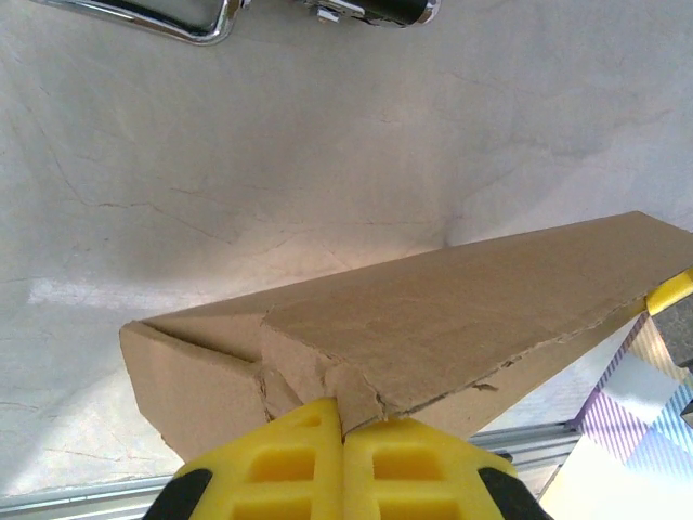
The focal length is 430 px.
[request] I'm wondering how far point <498, 101> is from point <345, 59>.
A: 2.5 inches
B: 3.8 inches
C: 8.9 inches
D: 5.8 inches
[reply] D
[request] I'm wondering how far point <540, 198> is from point <304, 358>.
A: 16.0 inches
B: 45.9 inches
C: 77.7 inches
D: 27.1 inches
[reply] A
[request] I'm wondering how far point <606, 423> is from point <164, 72>.
A: 16.3 inches
B: 34.4 inches
[reply] B
[request] I'd like the distance from the camera to point <606, 423>.
A: 14.3 inches
B: 29.8 inches
[reply] B
[request] Point <304, 358> vs point <273, 61>, which is nearer the lens?
A: point <273, 61>
B: point <304, 358>
[reply] B
[request] Which one is less deep in the scene, point <498, 101> or point <164, 72>?
A: point <498, 101>
B: point <164, 72>
[reply] B
